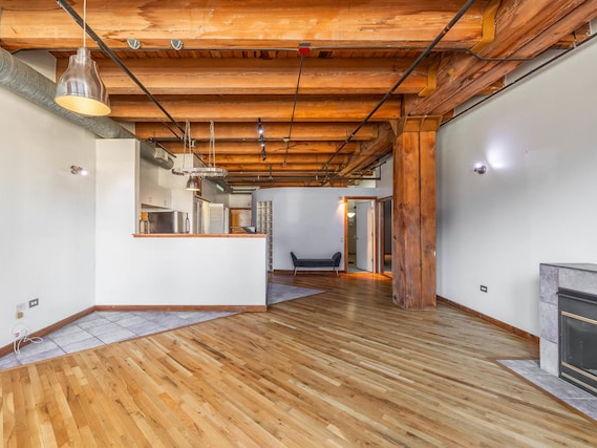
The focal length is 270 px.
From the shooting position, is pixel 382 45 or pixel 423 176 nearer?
pixel 382 45

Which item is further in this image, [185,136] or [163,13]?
[185,136]

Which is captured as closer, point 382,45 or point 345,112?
point 382,45

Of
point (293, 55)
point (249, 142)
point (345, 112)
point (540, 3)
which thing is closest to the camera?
point (540, 3)

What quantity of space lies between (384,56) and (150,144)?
438 cm

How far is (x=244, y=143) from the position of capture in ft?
20.0

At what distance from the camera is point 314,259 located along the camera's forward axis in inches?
312

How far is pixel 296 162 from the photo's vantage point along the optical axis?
7.77m

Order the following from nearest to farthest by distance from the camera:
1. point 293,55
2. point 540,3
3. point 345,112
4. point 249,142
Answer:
point 540,3, point 293,55, point 345,112, point 249,142

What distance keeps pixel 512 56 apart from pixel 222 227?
8005 millimetres

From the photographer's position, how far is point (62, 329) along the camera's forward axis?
11.5ft

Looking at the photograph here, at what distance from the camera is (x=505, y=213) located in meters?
3.81

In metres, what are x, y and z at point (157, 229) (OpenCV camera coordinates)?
(-2.87, 0.11, 5.41)

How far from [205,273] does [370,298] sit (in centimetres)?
316

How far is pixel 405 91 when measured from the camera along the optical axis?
11.9 ft

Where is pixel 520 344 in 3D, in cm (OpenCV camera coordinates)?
(260, 141, 328)

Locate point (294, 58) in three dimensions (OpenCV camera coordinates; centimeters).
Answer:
(-6, -200, 327)

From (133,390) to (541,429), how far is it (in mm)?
3057

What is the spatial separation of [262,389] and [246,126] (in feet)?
14.8

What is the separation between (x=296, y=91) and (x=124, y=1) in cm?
187

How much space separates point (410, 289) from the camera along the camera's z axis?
15.0 ft

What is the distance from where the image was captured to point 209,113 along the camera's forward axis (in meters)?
4.20

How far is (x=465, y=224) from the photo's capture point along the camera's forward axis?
4.57 metres
